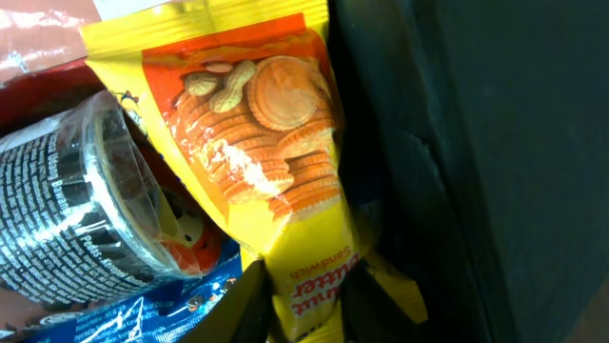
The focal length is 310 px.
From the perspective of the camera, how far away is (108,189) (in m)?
0.08

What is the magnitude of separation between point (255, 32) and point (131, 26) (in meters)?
0.03

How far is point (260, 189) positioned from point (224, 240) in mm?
45

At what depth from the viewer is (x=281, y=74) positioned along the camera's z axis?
7.3 cm

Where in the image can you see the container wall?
(495, 143)

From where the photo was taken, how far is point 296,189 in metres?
0.07

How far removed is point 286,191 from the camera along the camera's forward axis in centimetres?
7.4

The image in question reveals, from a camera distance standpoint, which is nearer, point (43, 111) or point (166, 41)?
point (166, 41)

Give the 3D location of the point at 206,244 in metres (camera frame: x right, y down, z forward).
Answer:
(-0.032, 0.025, 0.103)

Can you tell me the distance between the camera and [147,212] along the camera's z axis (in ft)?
0.28

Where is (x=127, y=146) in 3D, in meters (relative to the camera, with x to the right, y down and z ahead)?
(-0.046, -0.006, 0.081)

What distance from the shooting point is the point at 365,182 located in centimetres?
10.0

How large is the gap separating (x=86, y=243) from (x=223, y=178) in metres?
0.04

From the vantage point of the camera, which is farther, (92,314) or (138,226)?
(92,314)

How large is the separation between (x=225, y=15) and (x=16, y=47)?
58 mm

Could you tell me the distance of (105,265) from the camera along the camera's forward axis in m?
0.08

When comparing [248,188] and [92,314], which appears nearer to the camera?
[248,188]

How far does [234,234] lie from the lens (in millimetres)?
80
